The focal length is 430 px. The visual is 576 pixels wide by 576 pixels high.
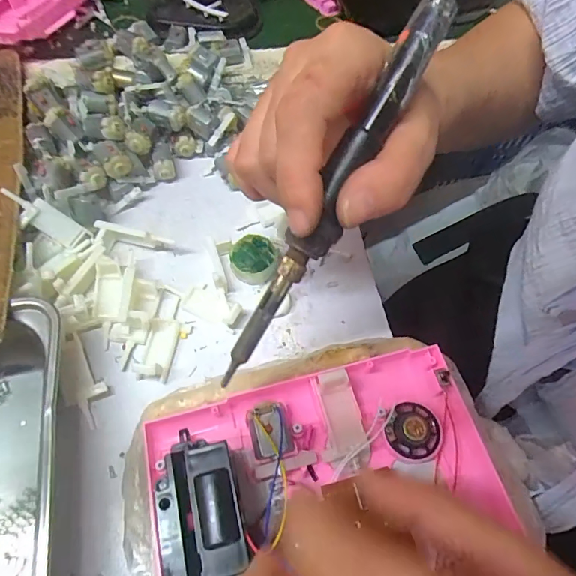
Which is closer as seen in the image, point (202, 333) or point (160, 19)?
point (202, 333)

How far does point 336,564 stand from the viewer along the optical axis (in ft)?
0.368

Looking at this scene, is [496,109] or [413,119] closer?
[413,119]

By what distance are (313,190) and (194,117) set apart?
8.87 inches

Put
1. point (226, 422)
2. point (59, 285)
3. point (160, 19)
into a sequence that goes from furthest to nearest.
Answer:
point (160, 19) → point (59, 285) → point (226, 422)

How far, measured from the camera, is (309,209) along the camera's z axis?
0.157 m

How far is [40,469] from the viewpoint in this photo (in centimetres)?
22.8

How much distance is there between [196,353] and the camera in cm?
27.7

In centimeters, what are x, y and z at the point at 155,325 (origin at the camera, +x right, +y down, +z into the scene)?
(-8.8, 2.5, 28.1)

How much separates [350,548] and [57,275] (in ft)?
0.783

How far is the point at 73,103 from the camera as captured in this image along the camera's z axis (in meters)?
0.335

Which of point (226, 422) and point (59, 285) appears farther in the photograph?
point (59, 285)

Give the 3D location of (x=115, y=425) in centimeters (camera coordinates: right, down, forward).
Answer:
(-10.2, 8.2, 25.3)

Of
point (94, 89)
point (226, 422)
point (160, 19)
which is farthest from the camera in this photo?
point (160, 19)

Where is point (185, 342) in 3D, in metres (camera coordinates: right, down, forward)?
(-0.067, 0.036, 0.279)

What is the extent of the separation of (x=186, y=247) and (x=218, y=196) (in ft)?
0.182

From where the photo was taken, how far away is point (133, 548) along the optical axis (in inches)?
7.90

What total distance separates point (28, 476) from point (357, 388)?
183 mm

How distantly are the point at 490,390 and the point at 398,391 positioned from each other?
78 mm

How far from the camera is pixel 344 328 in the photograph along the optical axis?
291 millimetres

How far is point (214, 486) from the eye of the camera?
0.177 metres

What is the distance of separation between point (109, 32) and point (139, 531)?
453mm

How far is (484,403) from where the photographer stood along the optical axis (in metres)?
0.276
